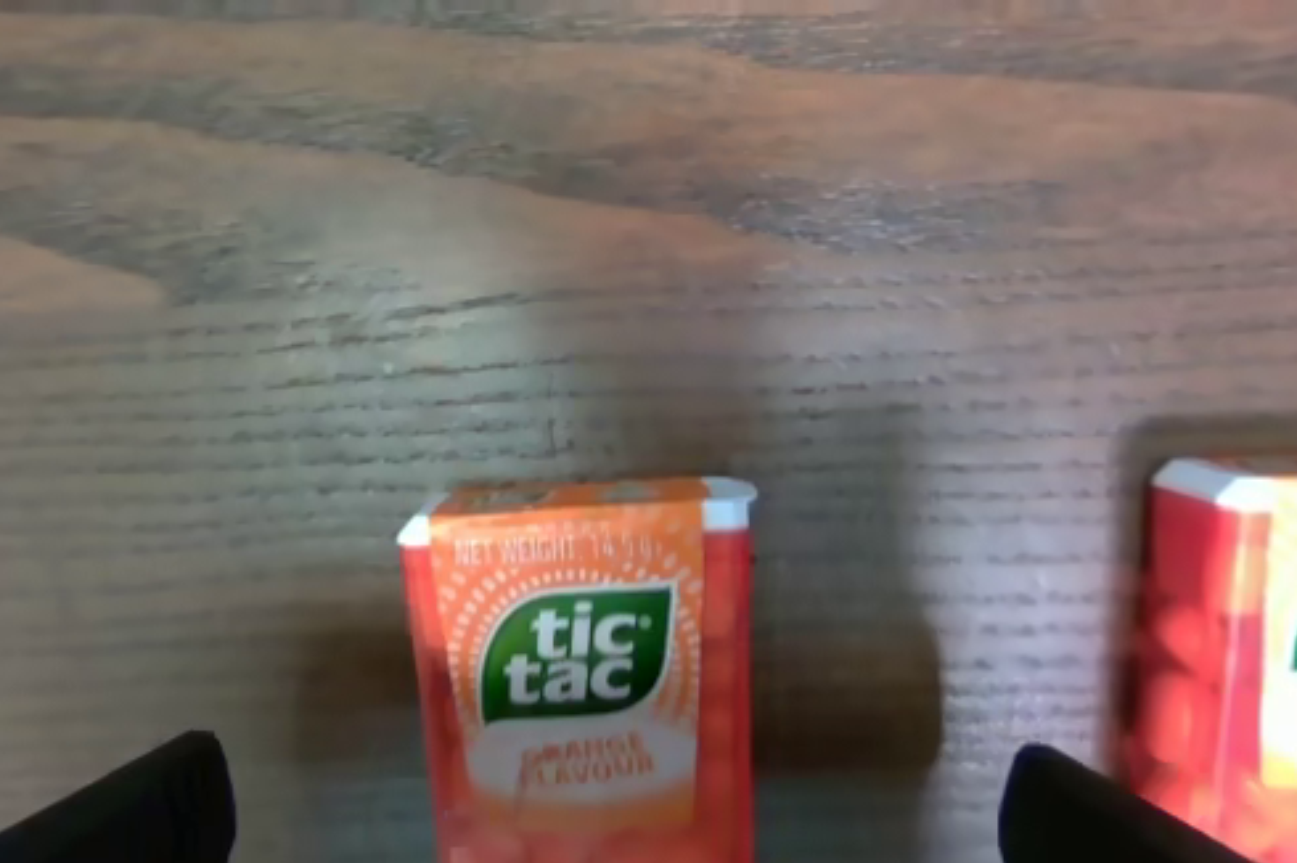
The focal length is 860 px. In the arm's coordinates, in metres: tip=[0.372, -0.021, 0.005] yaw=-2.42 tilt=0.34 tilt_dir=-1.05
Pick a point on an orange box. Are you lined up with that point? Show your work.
Orange box: pixel (578, 581)
Where the gripper would land: (600, 796)
Gap right in the image ≈ -0.002 m
Gap up in the image ≈ 0.025 m
Image right, in the arm's axes = (cos(yaw), sin(yaw)) = (cos(-2.42), sin(-2.42)) = (-0.751, -0.661)
Image up, in the arm's axes = (-sin(yaw), cos(yaw)) = (0.661, -0.751)
Move = gap right × image right + gap up × image up = -0.002 × (-0.751, -0.661) + 0.025 × (0.661, -0.751) = (0.018, -0.017) m
Goal = tip + move = (0.372, -0.021) + (0.018, -0.017) = (0.390, -0.038) m
Distance to move = √(0.018² + (-0.017)²) = 0.025 m
Lined up (within 0.02 m)? 0.025 ≥ 0.02, so no
